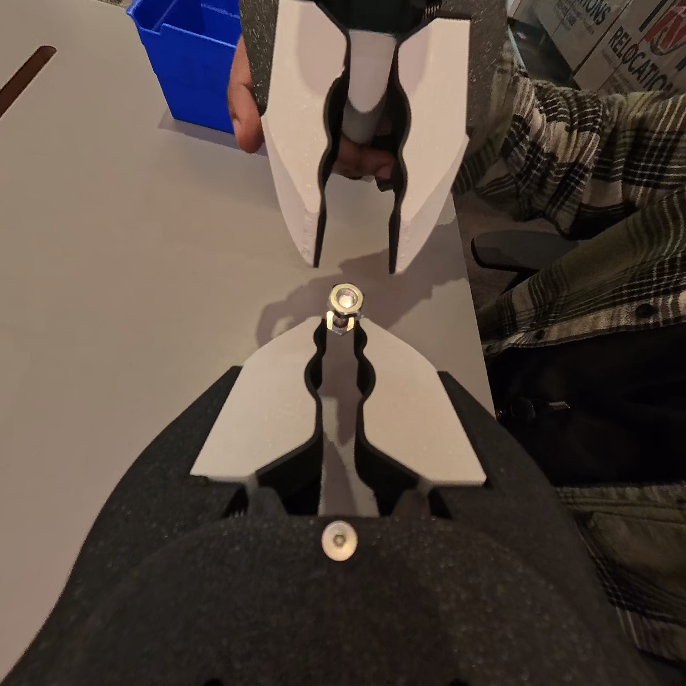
Prompt: Depth-wise, which is further back, the surface at (25, 560) or the surface at (537, 38)?
[A] the surface at (25, 560)
[B] the surface at (537, 38)
Response: B

Prompt: Who is nearer to the camera, the surface at (33, 384) or the surface at (656, 101)?
[A] the surface at (656, 101)
[B] the surface at (33, 384)
Response: B

Prompt: For this image, determine the depth of the surface at (388, 96).
[A] 5.5 centimeters
[B] 11.7 centimeters
Response: B

Prompt: The surface at (324, 223) — depth?
[A] 23.5 centimeters
[B] 11.4 centimeters
[C] 5.5 centimeters
Response: B

Prompt: Measure how far the surface at (25, 560) and the surface at (33, 384) are from each other.
[A] 8.5 centimeters
[B] 12.6 centimeters
Response: B

